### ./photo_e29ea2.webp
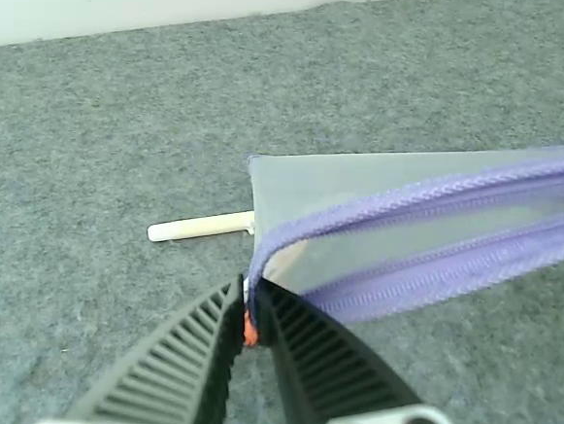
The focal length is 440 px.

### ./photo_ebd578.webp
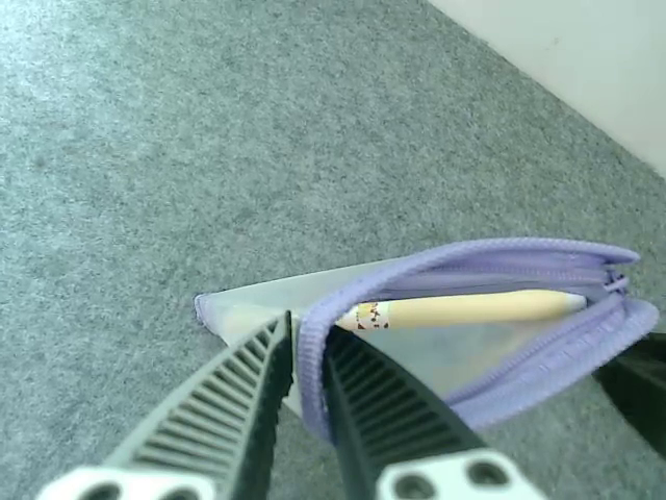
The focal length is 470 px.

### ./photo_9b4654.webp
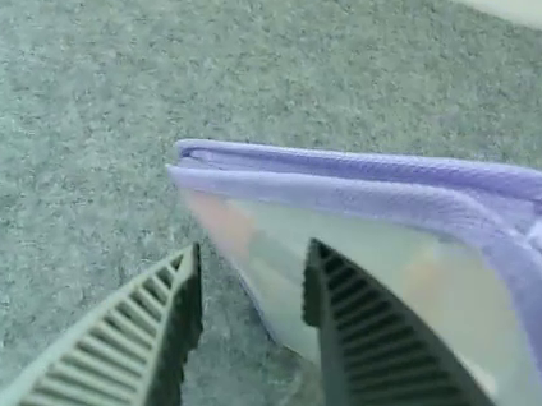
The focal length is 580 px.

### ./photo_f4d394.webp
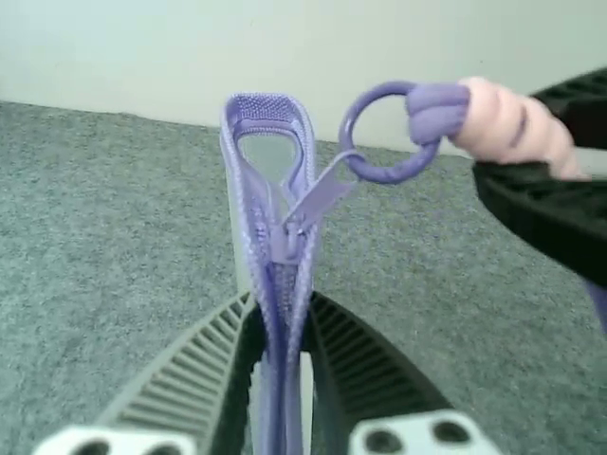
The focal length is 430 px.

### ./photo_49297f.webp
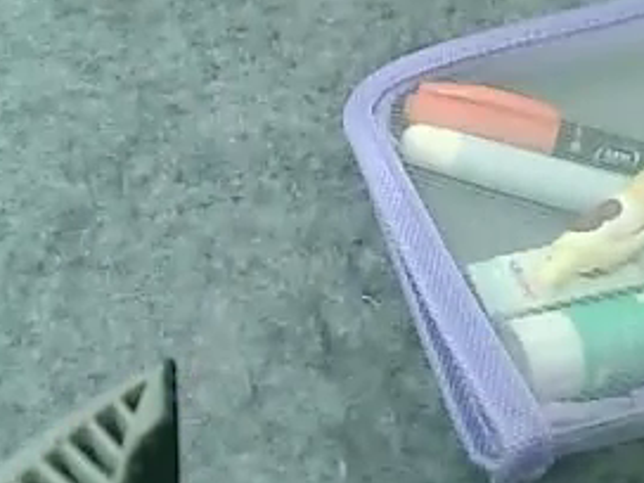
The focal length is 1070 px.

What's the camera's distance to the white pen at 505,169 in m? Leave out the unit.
0.283
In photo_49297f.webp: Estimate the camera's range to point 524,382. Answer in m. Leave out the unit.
0.220
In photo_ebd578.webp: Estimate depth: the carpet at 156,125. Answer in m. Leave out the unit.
0.318
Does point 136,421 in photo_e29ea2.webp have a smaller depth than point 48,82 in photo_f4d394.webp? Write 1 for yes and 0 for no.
1
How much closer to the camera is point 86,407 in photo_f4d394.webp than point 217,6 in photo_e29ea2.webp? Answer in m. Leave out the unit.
0.187
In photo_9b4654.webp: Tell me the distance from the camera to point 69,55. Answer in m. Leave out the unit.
0.357
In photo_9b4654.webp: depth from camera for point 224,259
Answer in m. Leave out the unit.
0.327
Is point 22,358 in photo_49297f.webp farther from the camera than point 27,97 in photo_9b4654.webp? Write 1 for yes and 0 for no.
0
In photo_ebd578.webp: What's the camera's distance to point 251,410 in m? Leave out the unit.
0.094
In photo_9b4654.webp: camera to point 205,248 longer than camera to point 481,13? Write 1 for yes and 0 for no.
0
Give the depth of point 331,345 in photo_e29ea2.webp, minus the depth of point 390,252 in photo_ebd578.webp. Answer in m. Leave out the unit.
-0.248
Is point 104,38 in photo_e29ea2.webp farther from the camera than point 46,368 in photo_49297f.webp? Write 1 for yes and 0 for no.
1
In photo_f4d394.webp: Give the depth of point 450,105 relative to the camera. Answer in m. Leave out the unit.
0.092
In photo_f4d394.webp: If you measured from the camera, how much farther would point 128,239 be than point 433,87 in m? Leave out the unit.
0.273
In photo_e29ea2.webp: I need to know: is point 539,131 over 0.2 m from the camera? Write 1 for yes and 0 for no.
1
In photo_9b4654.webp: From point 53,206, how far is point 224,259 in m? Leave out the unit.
0.098
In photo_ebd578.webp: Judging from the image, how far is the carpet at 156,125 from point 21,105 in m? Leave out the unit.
0.080
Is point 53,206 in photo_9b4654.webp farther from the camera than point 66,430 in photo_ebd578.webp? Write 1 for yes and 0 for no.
1
